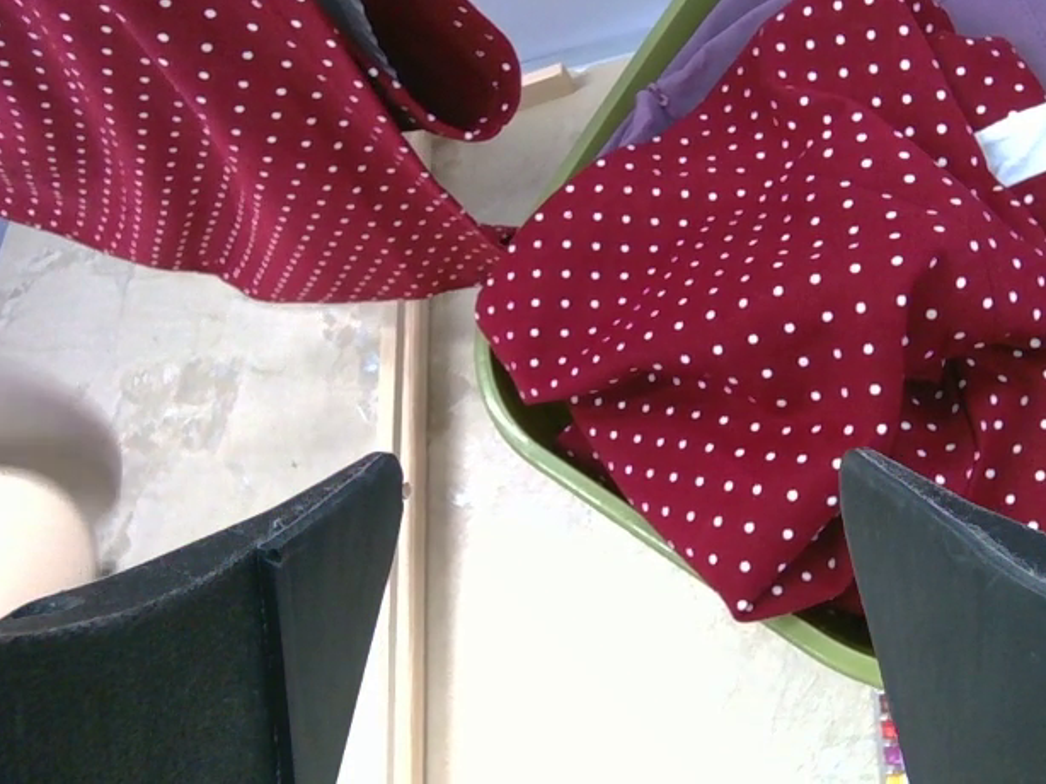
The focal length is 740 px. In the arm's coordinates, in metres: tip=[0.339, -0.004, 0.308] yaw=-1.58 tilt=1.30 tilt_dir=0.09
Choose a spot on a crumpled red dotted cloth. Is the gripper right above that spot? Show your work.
Crumpled red dotted cloth: pixel (845, 290)
Going straight down, the gripper lands at: (728, 544)
Error right in the image: about 0.045 m
Error up in the image: about 0.067 m
Image right, in the arm's axes = (cos(yaw), sin(yaw)) = (cos(-1.58), sin(-1.58)) = (-0.009, -1.000)
Image up, in the arm's axes = (-sin(yaw), cos(yaw)) = (1.000, -0.009)
Move = error right * image right + error up * image up = 0.045 * (-0.009, -1.000) + 0.067 * (1.000, -0.009) = (0.067, -0.046) m
Target = tip + move = (0.339, -0.004) + (0.067, -0.046) = (0.406, -0.050) m
Distance to move = sqrt(0.067^2 + (-0.046)^2) = 0.081 m
Lined up (within 0.02 m)? 0.081 >= 0.02, so no
